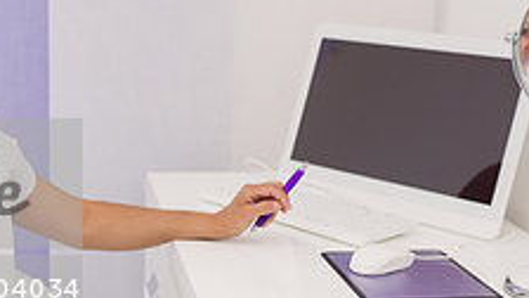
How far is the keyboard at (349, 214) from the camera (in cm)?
170.8
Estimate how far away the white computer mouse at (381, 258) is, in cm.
146.9
